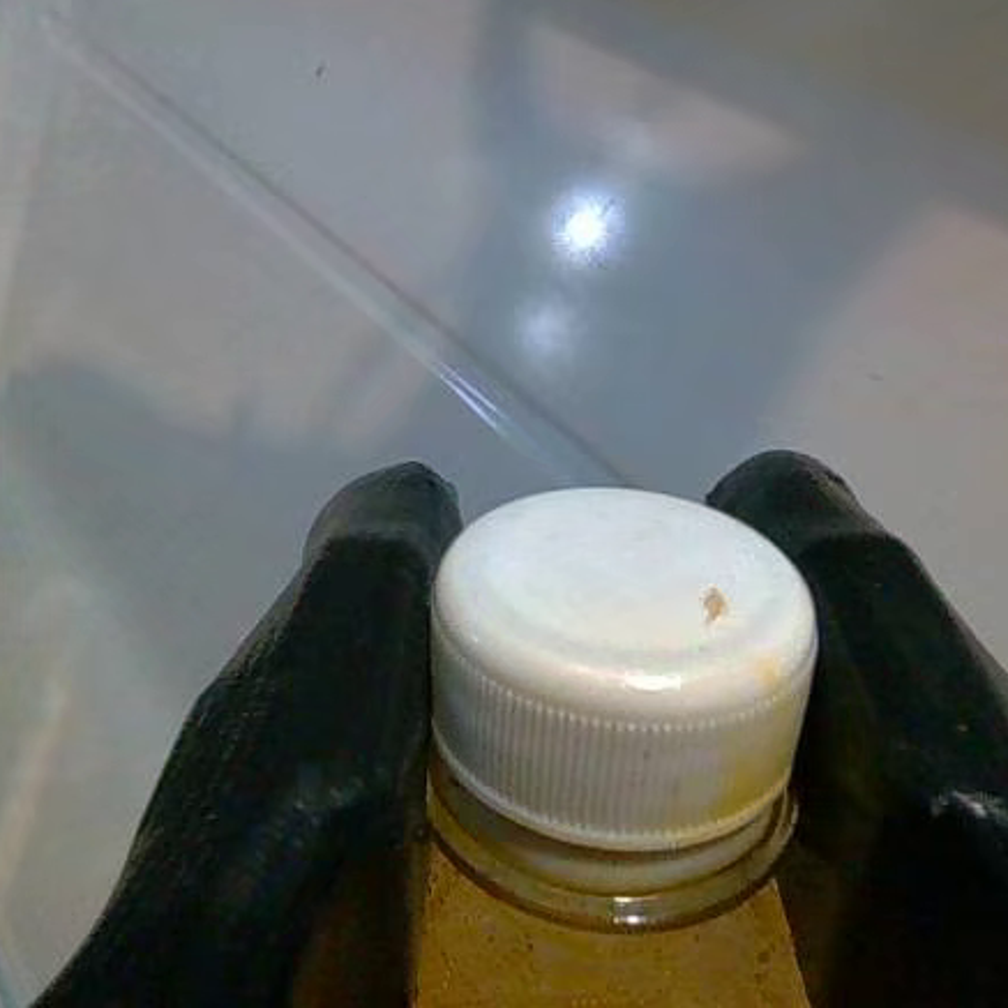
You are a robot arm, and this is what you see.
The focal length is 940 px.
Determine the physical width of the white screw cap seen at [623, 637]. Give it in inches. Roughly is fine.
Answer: 1 inch.
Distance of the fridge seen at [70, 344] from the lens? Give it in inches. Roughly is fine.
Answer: 15 inches.
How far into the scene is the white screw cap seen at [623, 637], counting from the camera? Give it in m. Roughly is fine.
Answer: 0.06 meters.
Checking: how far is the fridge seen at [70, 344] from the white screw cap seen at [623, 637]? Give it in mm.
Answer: 374 millimeters.
